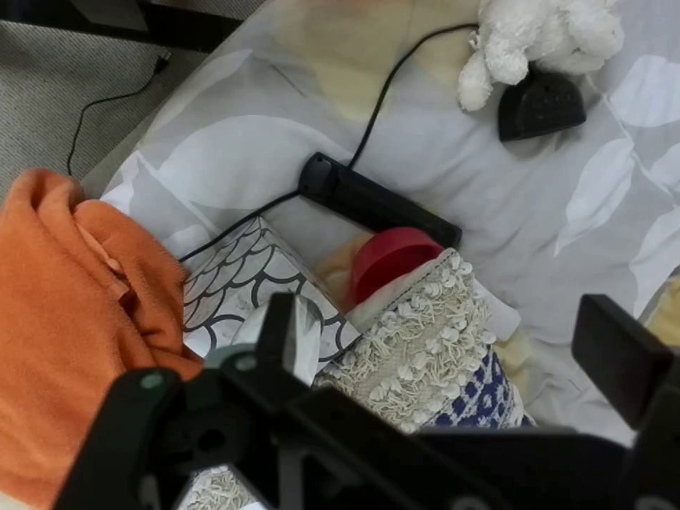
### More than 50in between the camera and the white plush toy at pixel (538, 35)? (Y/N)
N

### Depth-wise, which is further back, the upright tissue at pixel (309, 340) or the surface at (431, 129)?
surface at (431, 129)

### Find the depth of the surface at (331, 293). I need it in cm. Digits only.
58.1

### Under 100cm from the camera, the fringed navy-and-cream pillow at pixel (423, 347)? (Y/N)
Y

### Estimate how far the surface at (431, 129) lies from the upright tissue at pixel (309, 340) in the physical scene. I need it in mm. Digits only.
296

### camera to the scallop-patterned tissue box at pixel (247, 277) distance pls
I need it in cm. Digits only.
43.3

